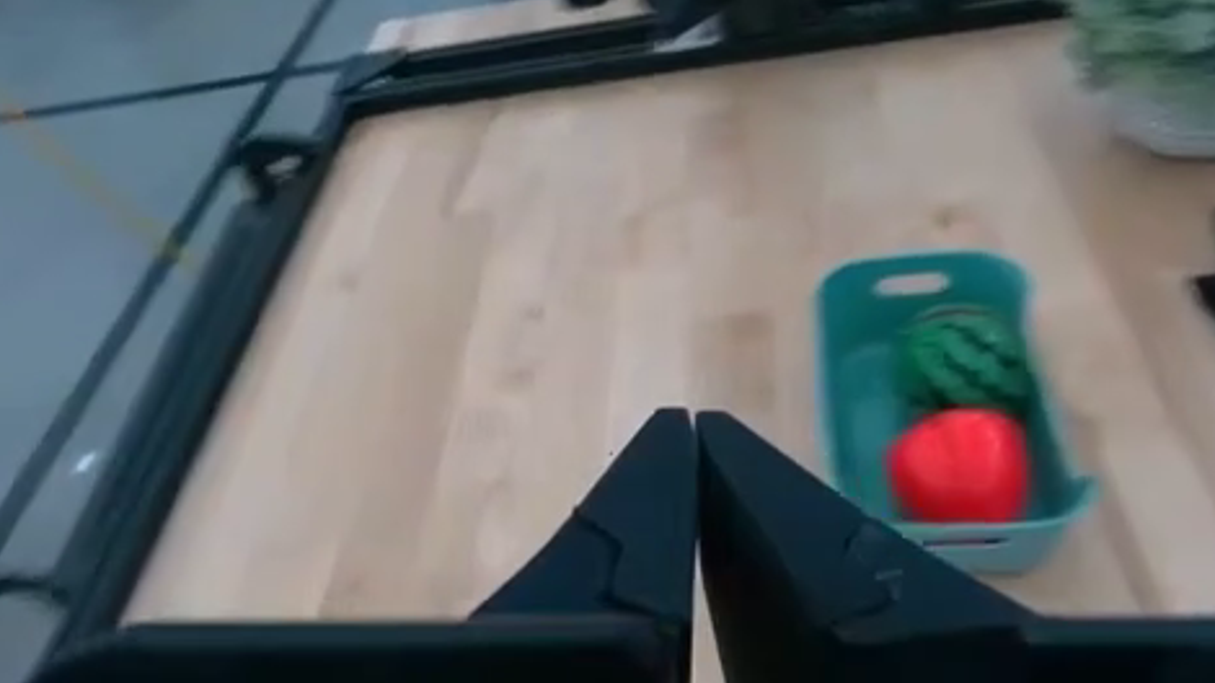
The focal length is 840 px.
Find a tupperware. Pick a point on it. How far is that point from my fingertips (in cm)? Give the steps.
Where the fingertips would meet: at (696, 455), depth ~ 11.0 cm
Tupperware: at (867, 410), depth ~ 43.4 cm
Ahead = object depth - fingertip depth = 43.4 - 11.0 = 32.4 cm
Right of the fingertips ~ 11.8 cm
Down from the fingertips ~ 3.3 cm
Total distance = sqrt(ahead**2 + right**2 + down**2) = sqrt(32.4**2 + 11.8**2 + 3.3**2) = 34.6 cm
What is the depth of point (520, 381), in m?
0.495
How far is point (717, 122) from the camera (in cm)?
64.1
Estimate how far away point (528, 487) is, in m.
0.443
